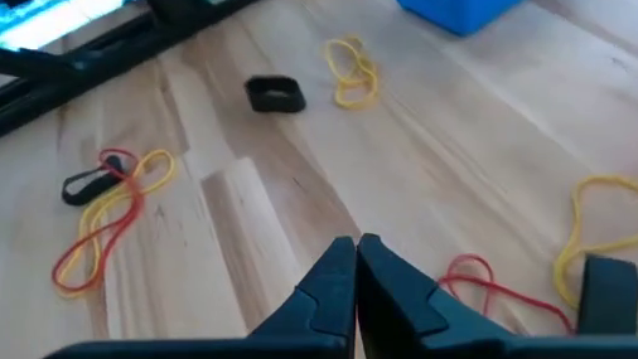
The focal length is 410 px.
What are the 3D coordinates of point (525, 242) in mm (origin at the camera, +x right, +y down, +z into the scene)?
(113, 35, 223)

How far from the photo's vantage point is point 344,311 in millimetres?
64

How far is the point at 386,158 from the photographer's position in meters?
0.285

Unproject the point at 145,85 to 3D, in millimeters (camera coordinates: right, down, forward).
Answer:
(-185, -101, 436)

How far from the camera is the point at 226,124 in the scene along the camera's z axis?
358 mm

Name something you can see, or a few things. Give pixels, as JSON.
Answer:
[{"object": "black band", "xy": [609, 286]}]

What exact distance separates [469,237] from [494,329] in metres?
0.185

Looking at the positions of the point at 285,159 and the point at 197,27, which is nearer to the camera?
the point at 285,159

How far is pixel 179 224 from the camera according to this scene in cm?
30.3

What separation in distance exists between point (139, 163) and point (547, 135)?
32.0 cm

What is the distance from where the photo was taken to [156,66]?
454 millimetres

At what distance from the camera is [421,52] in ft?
1.119

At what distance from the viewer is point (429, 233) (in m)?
0.243

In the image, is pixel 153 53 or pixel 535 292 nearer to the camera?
pixel 535 292

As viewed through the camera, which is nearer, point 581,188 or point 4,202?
point 581,188

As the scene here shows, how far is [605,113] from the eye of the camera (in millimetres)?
256

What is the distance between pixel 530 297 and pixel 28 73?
49.7 centimetres

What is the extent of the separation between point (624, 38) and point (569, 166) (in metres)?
0.123
